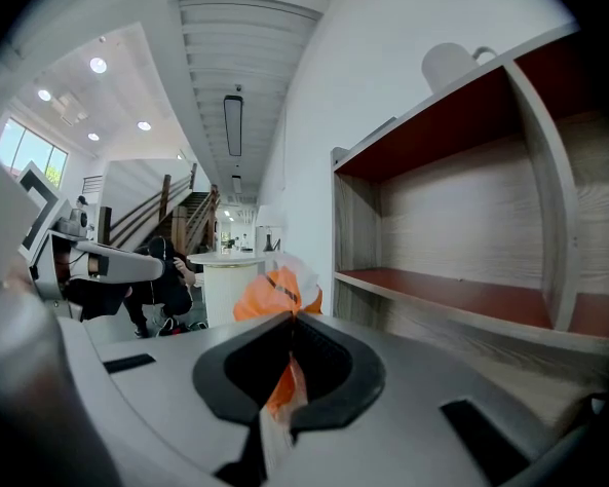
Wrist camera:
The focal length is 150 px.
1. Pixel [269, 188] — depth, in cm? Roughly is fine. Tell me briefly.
Pixel [269, 188] sits 215 cm from the camera.
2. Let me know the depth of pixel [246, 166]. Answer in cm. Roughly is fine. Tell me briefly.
The distance between the lens and pixel [246, 166] is 322 cm.
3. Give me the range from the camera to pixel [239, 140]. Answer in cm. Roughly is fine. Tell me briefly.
From where the picture was taken, pixel [239, 140] is about 182 cm away.
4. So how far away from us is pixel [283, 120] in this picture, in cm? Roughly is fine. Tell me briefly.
Pixel [283, 120] has a depth from the camera of 142 cm.
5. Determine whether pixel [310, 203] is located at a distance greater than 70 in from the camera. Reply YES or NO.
NO
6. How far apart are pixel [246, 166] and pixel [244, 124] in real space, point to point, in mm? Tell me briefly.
In the real scene, pixel [246, 166] and pixel [244, 124] are separated by 1377 mm, point to point.
